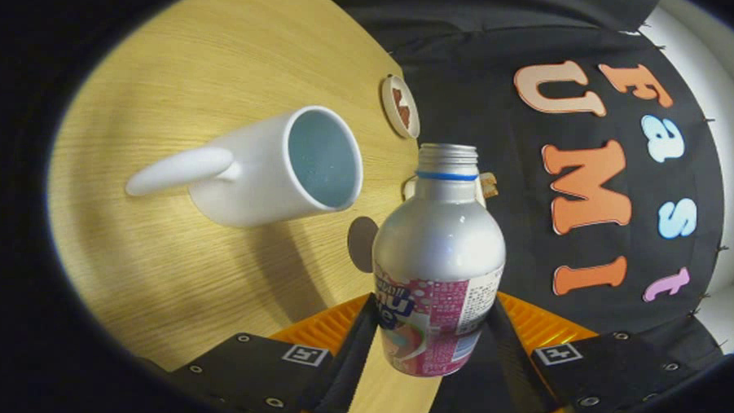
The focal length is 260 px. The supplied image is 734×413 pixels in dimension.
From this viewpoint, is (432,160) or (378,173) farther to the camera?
(378,173)

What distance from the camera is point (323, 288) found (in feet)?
0.864

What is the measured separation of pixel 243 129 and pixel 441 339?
169 millimetres

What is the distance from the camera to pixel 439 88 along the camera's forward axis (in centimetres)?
72.2

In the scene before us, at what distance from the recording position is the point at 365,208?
1.323 ft

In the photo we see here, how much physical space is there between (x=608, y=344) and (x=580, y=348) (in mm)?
13

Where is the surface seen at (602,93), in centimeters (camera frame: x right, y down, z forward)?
(70.9, -41.8, 48.8)

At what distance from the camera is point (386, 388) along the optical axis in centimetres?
31.1

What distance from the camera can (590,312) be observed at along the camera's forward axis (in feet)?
1.731

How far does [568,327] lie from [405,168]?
56.5 cm

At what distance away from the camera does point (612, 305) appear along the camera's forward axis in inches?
19.37

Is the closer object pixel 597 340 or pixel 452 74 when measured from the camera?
pixel 597 340

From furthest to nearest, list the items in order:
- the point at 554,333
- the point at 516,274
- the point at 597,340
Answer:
the point at 516,274, the point at 554,333, the point at 597,340

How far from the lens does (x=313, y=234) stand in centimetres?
27.5

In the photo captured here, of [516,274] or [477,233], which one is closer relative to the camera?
[477,233]

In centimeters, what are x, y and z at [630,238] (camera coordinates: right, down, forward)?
(76.6, 12.4, 47.5)

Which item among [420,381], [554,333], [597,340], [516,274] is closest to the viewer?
[597,340]

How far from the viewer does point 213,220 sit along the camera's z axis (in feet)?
0.518

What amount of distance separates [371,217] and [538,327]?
0.340 metres

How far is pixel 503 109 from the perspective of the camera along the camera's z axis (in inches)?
25.27

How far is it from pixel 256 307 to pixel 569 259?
30.35 inches

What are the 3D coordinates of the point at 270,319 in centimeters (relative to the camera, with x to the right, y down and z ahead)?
(-8.3, 10.2, 18.1)

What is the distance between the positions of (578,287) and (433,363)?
0.743m
